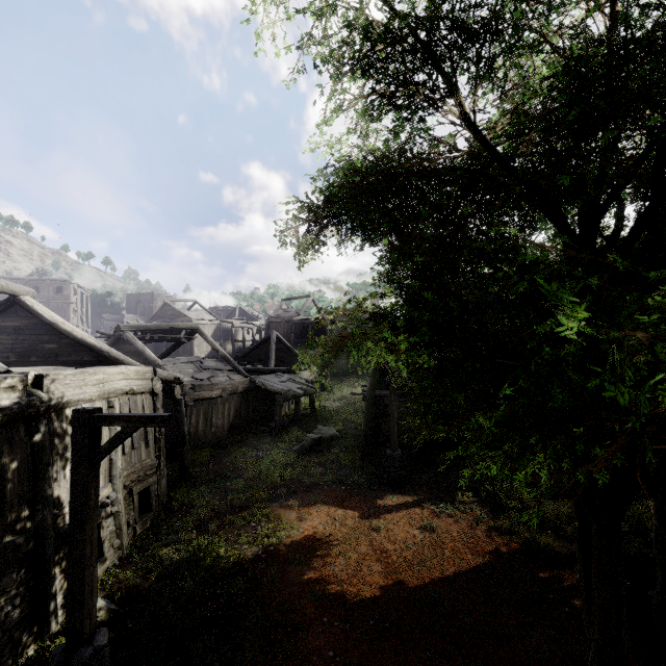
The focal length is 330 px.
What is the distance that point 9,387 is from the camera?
619 centimetres

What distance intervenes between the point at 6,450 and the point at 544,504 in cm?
1435

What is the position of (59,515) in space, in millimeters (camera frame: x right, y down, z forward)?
(-5749, 3843, 7008)

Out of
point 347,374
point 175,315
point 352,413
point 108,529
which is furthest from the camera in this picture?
point 175,315

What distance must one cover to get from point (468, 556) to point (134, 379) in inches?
425

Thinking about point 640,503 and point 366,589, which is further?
point 640,503

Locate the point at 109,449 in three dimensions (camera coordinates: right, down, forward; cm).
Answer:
(-353, 183, 527)

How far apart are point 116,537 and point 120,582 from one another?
1.16 metres

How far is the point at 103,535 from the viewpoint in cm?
833

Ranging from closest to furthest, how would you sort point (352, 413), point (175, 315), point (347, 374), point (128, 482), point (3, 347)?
point (128, 482) → point (3, 347) → point (352, 413) → point (347, 374) → point (175, 315)

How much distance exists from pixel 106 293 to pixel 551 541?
2743 inches

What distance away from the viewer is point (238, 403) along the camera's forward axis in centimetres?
1991

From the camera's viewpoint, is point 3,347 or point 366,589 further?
point 3,347

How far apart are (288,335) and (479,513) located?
117ft

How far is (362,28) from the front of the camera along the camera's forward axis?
3492 mm

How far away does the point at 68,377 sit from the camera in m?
7.58

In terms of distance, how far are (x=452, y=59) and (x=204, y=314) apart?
48225 mm

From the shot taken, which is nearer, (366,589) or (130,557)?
(366,589)

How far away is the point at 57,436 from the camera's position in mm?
7207

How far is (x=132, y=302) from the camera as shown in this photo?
201 ft

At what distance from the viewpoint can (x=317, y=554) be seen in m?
9.05

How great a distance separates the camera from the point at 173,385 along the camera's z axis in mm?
13273

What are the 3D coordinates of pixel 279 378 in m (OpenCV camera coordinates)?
(-3.67, 3.10, 22.78)
